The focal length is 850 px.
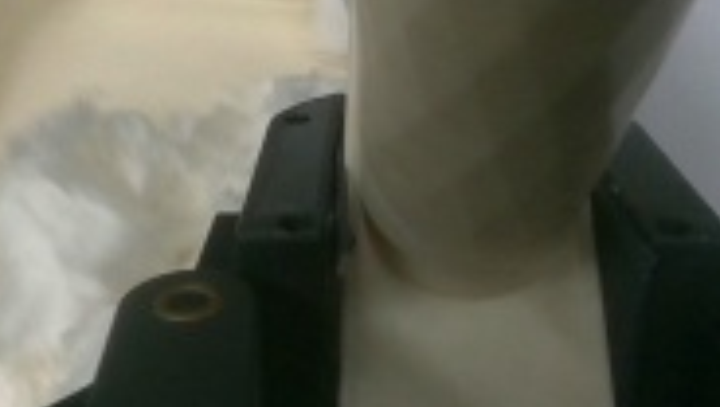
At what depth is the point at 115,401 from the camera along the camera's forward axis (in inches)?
2.46

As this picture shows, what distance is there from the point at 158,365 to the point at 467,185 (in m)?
0.03

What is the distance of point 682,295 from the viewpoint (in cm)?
7.6

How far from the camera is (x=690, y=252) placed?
75 mm

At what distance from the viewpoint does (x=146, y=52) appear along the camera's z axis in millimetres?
201

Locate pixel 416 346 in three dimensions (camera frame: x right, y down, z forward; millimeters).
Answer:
(5, 13, 82)

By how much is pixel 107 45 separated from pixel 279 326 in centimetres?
14.1

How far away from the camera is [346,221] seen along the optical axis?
0.287ft

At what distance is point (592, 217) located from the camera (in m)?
0.09

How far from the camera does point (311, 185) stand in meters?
0.09

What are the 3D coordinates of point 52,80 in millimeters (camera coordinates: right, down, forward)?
(-72, -29, 198)

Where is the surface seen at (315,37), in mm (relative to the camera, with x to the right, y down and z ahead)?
(-11, -40, 200)

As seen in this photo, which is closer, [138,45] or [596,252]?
[596,252]

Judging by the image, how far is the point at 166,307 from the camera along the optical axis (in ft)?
0.24

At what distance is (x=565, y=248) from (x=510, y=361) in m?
0.01

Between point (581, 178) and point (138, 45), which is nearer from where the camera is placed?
point (581, 178)

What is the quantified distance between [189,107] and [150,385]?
0.14 metres

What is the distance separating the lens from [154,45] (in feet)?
0.66

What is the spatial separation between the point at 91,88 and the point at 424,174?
14.6cm
